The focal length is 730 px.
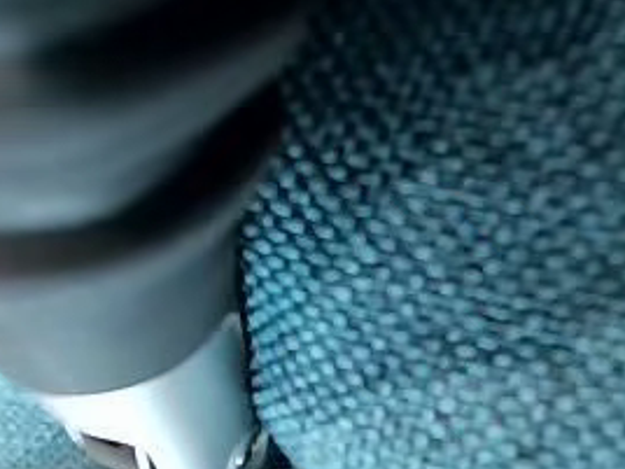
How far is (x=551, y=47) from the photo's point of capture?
7.5 centimetres

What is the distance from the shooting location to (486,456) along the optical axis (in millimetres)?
78

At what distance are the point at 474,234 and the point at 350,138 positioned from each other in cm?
1.6

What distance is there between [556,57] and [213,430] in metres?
0.05

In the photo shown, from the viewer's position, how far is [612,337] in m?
0.07

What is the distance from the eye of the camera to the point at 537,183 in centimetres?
7.4

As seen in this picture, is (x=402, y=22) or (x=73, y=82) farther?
(x=402, y=22)

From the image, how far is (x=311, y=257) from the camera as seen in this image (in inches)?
3.00

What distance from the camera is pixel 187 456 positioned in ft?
0.27

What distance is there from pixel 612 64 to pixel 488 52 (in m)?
0.01

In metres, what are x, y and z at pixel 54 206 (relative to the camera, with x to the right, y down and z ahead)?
(-0.021, -0.002, 0.061)

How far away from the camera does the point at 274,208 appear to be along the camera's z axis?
77 millimetres

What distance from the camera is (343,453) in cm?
7.8

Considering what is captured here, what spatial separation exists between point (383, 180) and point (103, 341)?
0.03m

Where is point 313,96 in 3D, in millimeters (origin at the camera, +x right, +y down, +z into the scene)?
(0, -13, 76)

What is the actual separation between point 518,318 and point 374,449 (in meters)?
0.02

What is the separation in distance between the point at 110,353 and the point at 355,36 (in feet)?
0.13

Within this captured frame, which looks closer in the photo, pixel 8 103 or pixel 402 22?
pixel 8 103

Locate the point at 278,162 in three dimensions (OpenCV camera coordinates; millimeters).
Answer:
(-3, -7, 77)

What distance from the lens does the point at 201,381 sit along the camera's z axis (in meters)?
0.08
